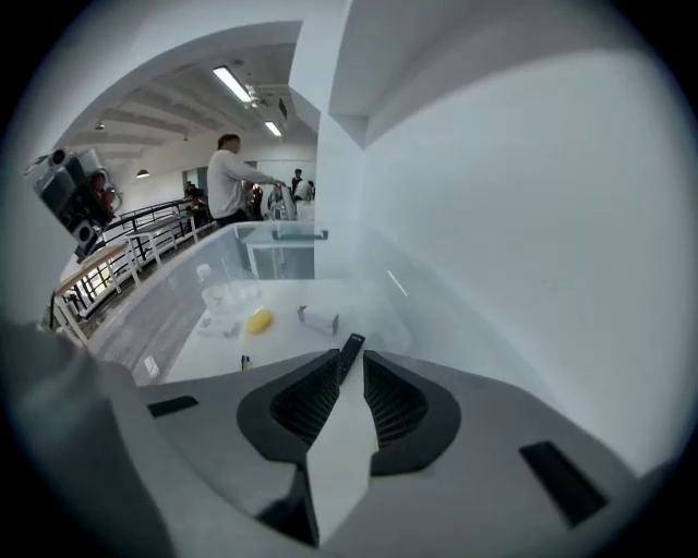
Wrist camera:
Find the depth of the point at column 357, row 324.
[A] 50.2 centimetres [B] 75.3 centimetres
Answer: A
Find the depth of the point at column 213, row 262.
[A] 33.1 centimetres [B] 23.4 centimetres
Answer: A
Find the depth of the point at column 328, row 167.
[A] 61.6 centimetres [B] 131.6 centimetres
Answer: A
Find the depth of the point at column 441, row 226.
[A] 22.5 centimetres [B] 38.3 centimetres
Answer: A
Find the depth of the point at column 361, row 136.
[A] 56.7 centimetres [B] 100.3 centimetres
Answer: A
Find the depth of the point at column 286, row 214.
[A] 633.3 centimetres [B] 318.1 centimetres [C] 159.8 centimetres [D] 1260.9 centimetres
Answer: C
